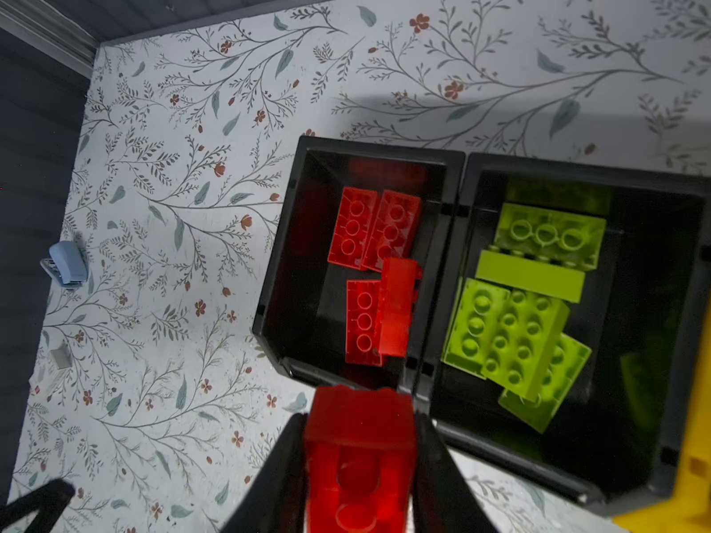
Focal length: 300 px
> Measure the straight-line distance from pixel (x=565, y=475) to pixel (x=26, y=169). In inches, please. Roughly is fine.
28
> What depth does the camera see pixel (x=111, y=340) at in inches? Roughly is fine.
15
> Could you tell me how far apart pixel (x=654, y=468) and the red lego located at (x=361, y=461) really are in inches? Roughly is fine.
6
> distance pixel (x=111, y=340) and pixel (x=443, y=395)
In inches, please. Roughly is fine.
16
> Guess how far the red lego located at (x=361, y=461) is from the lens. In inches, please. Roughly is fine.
3
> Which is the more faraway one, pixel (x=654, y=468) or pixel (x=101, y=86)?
pixel (x=101, y=86)
